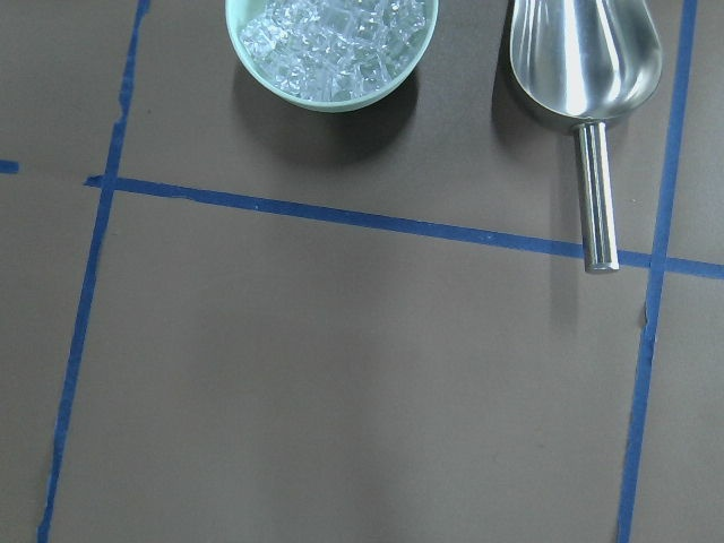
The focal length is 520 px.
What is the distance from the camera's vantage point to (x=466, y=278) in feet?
1.224

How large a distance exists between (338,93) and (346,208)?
0.262 ft

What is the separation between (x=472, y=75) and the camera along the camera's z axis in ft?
1.253

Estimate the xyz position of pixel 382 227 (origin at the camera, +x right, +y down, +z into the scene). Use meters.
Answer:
(0.014, -0.030, 0.378)

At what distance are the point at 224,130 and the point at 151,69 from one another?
0.075 meters

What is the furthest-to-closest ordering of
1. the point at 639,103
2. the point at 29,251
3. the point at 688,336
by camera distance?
the point at 29,251
the point at 688,336
the point at 639,103

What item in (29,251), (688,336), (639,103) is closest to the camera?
(639,103)

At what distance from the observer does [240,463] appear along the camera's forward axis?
0.373 metres

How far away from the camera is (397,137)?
0.382 meters

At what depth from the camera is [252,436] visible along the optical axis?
1.225 ft

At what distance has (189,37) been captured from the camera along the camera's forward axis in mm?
394

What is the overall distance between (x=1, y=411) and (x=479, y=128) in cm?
40.6

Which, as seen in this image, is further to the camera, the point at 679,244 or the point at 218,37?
the point at 218,37

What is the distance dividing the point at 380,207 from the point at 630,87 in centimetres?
18.4

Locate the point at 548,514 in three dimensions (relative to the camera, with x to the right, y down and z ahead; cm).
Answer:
(12.7, 16.9, 36.0)

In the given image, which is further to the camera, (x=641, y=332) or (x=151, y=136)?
(x=151, y=136)

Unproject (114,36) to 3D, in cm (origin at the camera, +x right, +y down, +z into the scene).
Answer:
(-18.9, -17.7, 39.7)

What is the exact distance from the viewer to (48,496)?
37.8 cm

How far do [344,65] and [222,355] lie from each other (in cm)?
22.0

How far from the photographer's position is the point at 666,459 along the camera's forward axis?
0.359 metres

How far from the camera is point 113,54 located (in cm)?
39.6

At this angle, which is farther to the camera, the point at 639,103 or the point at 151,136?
the point at 151,136

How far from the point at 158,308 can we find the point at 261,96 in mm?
173
